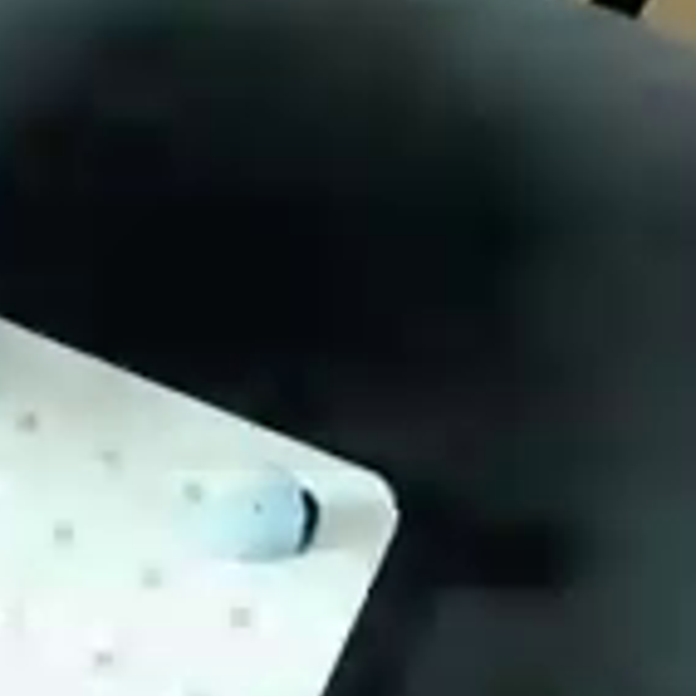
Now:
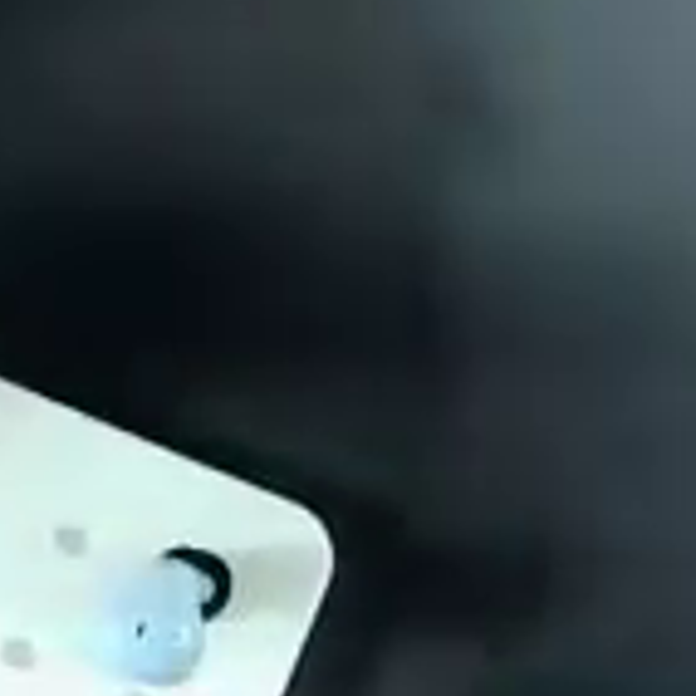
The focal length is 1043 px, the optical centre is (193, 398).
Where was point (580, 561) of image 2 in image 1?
[598, 527]
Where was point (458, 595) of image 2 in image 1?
[507, 564]
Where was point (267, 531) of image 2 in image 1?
[347, 490]
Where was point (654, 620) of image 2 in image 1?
[662, 575]
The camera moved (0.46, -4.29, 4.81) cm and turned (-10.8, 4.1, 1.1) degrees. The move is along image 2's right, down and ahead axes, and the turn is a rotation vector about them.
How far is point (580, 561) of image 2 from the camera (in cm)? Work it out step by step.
Same point in image 1: (598, 527)
Lens distortion: too large to triangulate
Estimated depth ≈ 17.2 cm
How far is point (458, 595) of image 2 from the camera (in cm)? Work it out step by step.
Same point in image 1: (507, 564)
Lens distortion: too large to triangulate
Estimated depth ≈ 16.9 cm
